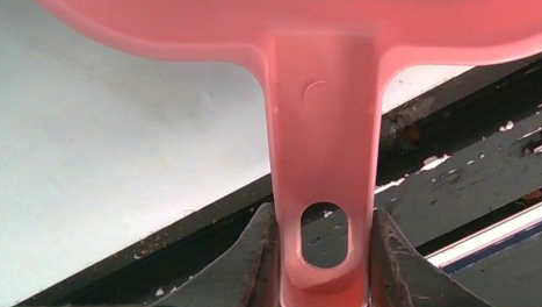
At what distance from the camera does the spot at (324,281) appear? Answer in inches. 5.3 inches
whether the spot at (352,192) is farther from the viewer than the spot at (156,228) no
From the viewpoint of this shot, is the spot at (19,2) under 12 inches away? yes
Please compare the spot at (2,136) and the spot at (361,284) and say which is nearer to the camera. the spot at (361,284)
camera to the spot at (300,255) distance pls
Answer in inches. 5.3 inches
